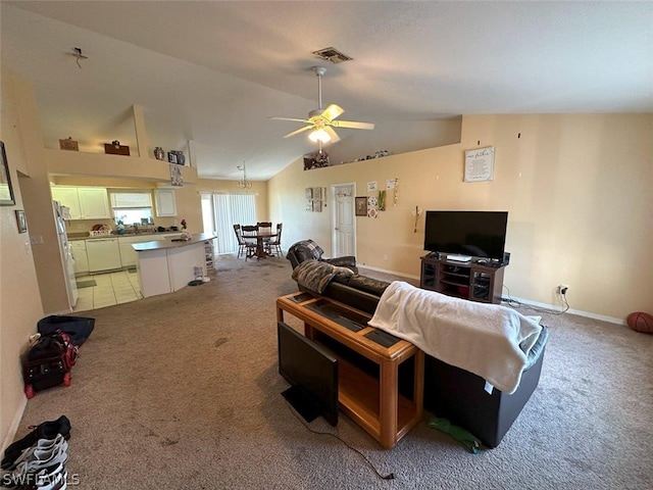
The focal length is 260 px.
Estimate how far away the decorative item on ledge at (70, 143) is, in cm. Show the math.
Edges: (59, 143), (78, 143)
Physical size: about 27.7 cm
Apparent size = 78 - 59 = 19 px
Distance from the camera = focal length * physical size / apparent size = 260 * 27.7 / 19 = 379.1 cm
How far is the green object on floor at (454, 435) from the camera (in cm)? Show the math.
Edges: (430, 418), (480, 450)
Physical size: about 36.7 cm
Apparent size = sqrt((480 - 430)^2 + (450 - 418)^2) = 59 px
Distance from the camera = focal length * physical size / apparent size = 260 * 36.7 / 59 = 161.7 cm
